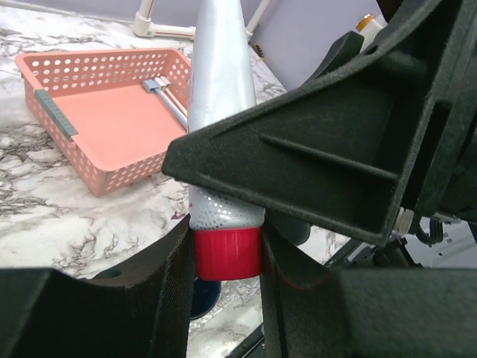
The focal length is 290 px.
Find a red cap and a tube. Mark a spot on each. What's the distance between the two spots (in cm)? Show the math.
Red cap: pixel (227, 253), depth ≈ 11.5 cm
Tube: pixel (226, 223), depth ≈ 11.4 cm
Offset in the image plane ≈ 1.2 cm
Depth offset = 11.5 - 11.4 = 0.1 cm
Straight-line distance = √(offset in the image plane² + depth offset²) = √(1.2² + 0.1²) = 1.2 cm
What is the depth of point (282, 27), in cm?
92.8
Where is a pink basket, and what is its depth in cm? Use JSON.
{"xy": [113, 128], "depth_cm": 49.8}
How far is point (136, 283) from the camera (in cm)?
6.3
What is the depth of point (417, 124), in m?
0.097
